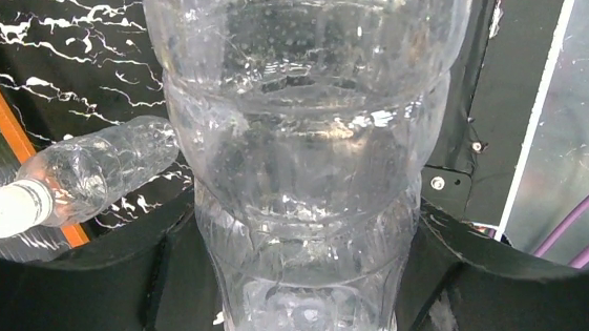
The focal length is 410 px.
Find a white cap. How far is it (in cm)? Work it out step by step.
Location: (7, 211)
Edges: (4, 186), (24, 231)
Size in pixels = sqrt((24 - 4)^2 + (231 - 186)^2) = 49 px
True size: about 3.0 cm
Distance = focal length * true size / size in pixels = 410 * 3.0 / 49 = 25.1 cm
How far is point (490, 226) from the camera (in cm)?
43.4
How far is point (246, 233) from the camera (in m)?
0.09
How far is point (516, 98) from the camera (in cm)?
40.4
